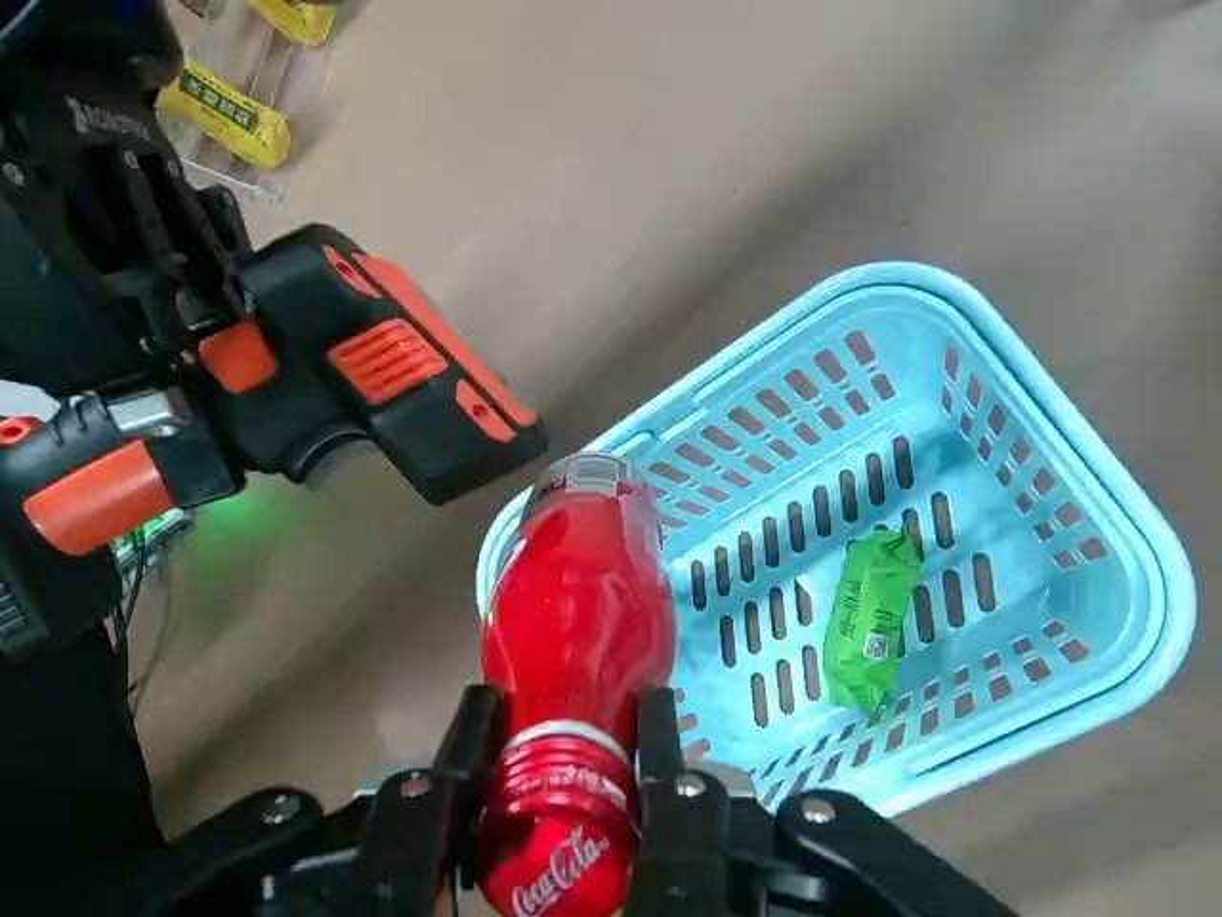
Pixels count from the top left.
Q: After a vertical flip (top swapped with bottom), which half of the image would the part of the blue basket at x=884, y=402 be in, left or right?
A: Right
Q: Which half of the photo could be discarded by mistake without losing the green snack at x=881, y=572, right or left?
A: Left
